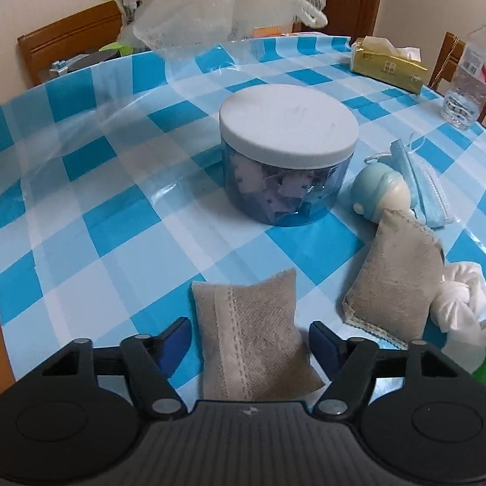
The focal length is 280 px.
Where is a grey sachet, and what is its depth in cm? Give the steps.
Pixel: (253, 340)
Edges: (201, 347), (300, 333)
Size in pixels = √((300 - 201)² + (347 - 333)²) = 100 px
Actual size ≈ 5.8 cm
Depth = focal length × actual size / size in pixels = 280 × 5.8 / 100 = 16.2 cm
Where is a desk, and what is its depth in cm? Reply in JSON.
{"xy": [71, 212], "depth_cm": 20.9}
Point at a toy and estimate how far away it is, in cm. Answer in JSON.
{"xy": [379, 191], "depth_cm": 18.1}
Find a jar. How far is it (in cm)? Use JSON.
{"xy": [289, 151], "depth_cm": 14.8}
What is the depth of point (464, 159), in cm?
28.2
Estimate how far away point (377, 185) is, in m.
0.18
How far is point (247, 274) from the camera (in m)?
0.19
